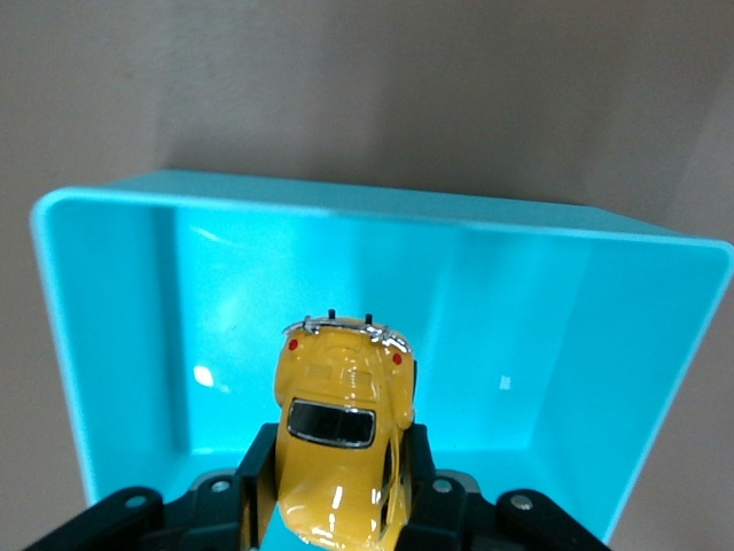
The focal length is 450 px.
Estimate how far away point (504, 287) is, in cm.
32.7
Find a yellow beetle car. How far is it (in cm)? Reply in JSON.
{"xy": [345, 378], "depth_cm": 13.7}
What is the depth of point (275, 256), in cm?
29.6
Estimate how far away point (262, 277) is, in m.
0.30
